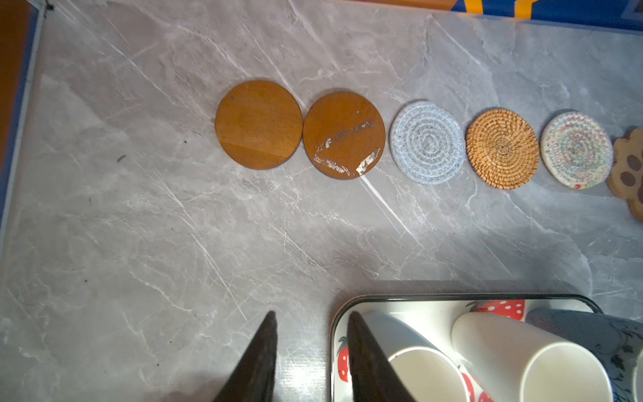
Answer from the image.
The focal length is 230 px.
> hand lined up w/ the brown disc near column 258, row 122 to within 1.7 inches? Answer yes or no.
No
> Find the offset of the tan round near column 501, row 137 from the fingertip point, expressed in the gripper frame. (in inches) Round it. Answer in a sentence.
Seen from the gripper's frame, the fingertips reach the tan round near column 501, row 137 by moving 11 inches to the right, 1 inch up and 10 inches forward.
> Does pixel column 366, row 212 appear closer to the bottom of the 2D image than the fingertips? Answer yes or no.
No.
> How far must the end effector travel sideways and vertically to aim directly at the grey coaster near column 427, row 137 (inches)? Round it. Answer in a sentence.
Aligning the claw with the grey coaster near column 427, row 137 in the tool frame takes 6 inches to the right and 1 inch up.
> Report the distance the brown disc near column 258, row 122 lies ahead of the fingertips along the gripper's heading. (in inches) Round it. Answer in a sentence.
The approach-axis offset between the TCP and the brown disc near column 258, row 122 is 9 inches.
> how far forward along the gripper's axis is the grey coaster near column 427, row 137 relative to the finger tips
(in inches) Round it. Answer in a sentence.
Looking down the gripper's axis, the fingertips are behind the grey coaster near column 427, row 137 by 10 inches.
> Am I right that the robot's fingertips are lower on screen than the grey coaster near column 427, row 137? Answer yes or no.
Yes.
